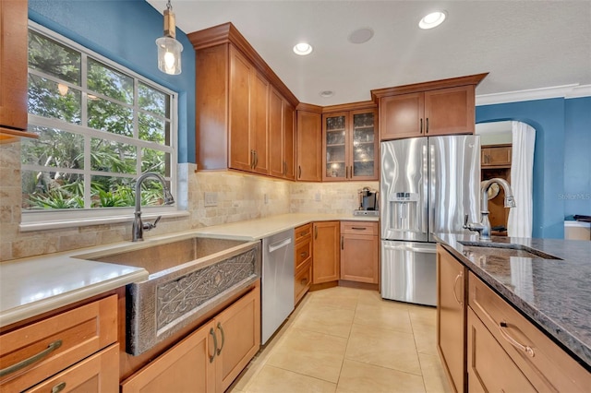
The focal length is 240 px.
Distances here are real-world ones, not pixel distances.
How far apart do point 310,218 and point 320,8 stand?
6.74 ft

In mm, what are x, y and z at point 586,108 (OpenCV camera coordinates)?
(3503, -1060, 2908)

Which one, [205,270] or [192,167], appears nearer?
[205,270]

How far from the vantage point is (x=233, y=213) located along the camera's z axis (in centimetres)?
243

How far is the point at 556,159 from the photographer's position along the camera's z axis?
293 centimetres

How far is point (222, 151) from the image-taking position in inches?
75.1

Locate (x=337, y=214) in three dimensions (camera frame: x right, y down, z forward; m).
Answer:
(0.62, 0.26, 3.55)

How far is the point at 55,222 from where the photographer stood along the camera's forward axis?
116 centimetres

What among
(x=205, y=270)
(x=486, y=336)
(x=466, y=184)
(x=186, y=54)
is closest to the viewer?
(x=486, y=336)

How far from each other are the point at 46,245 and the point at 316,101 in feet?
9.59

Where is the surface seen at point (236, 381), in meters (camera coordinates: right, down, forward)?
(-0.36, 1.15, 1.50)

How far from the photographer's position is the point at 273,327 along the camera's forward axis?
1.88 m

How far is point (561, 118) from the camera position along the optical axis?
2906 millimetres

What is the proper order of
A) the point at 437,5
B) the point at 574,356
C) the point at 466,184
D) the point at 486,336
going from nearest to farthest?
the point at 574,356
the point at 486,336
the point at 437,5
the point at 466,184

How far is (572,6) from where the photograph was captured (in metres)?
1.58

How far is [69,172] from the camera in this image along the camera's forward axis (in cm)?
130

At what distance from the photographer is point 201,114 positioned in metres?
1.97

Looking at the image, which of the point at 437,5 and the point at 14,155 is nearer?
the point at 14,155

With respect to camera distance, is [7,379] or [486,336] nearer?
[7,379]

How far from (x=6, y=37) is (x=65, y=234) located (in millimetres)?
840

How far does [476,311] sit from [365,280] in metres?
2.02

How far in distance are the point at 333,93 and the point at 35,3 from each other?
250 centimetres

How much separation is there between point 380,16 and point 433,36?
1.71 feet
